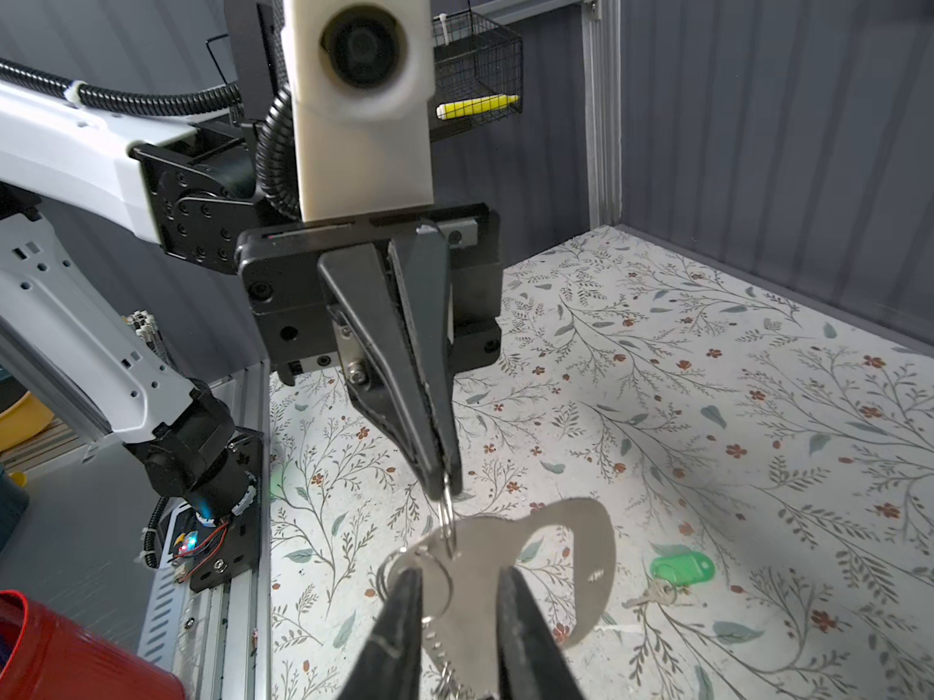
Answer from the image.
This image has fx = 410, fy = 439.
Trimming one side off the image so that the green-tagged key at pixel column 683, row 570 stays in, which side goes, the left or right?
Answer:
Left
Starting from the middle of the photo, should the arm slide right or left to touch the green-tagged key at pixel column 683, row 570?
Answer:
Right
